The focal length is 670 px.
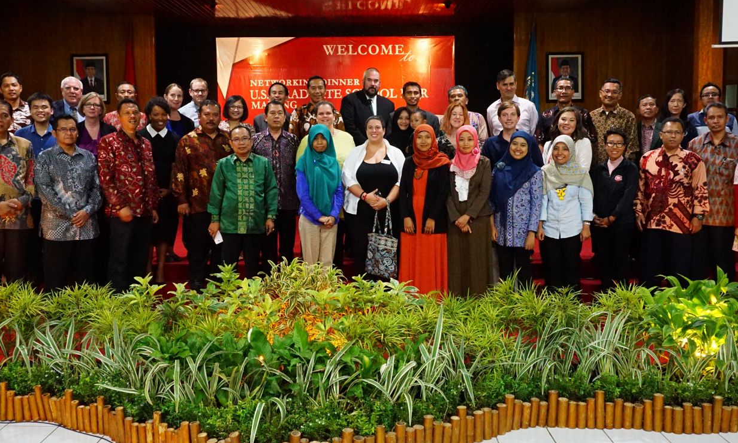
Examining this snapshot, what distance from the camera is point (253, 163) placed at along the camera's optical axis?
177 inches

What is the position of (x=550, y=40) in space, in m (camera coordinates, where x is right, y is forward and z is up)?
(2.33, 8.48, 2.32)

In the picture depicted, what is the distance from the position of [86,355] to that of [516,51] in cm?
670

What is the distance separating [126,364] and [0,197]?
1785 mm

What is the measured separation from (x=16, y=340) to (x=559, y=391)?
109 inches

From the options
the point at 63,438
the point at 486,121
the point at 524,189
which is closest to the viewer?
the point at 63,438

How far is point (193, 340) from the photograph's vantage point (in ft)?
9.96

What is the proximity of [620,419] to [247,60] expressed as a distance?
23.6ft

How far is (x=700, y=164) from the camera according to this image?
4.42 metres

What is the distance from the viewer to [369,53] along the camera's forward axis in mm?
8998

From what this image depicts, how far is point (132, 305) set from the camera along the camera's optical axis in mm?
3561

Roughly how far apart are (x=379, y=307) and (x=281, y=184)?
161 centimetres

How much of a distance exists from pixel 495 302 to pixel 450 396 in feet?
2.30

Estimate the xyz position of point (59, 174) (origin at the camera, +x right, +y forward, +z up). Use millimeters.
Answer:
(-1945, 4196, 299)

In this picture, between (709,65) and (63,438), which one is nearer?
(63,438)

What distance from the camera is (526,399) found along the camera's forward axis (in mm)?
3291

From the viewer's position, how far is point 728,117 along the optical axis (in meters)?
4.97

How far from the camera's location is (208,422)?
9.42ft

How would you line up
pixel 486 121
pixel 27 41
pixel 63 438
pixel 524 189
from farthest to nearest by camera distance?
pixel 27 41 → pixel 486 121 → pixel 524 189 → pixel 63 438

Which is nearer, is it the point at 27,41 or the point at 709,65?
the point at 709,65

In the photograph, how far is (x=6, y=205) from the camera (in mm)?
4186

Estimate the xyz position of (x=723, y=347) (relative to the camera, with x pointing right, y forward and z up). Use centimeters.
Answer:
(176, 330, -62)

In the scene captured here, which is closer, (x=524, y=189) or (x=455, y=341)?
(x=455, y=341)
